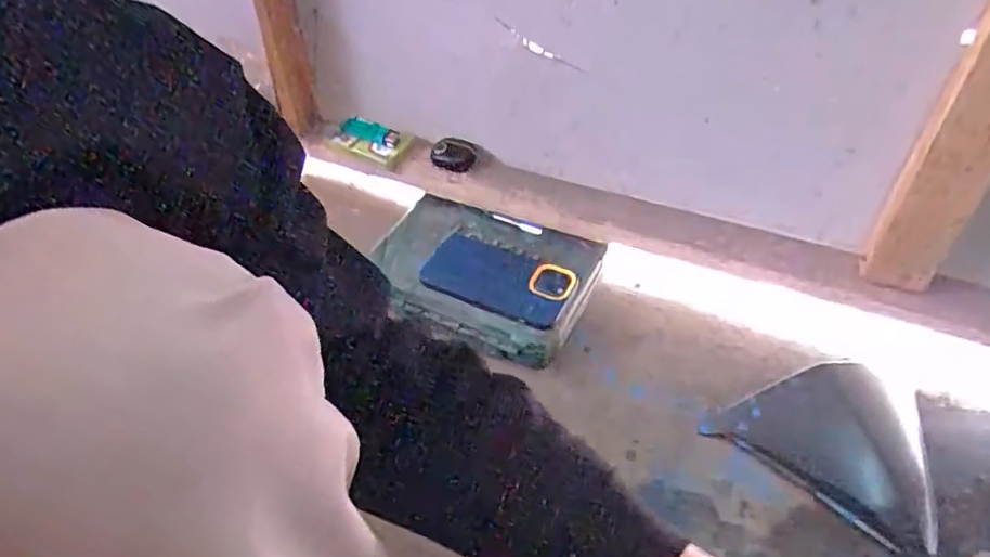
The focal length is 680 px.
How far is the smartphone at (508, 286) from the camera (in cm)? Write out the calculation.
Opposite edges: (431, 255), (564, 304)
Actual size across the line of sight ≈ 16.0 cm
Size in the image = √((564 - 431)² + (304 - 255)²) = 142 px
Distance = focal length × actual size / size in the image = 680 × 16.0 / 142 = 76.6 cm
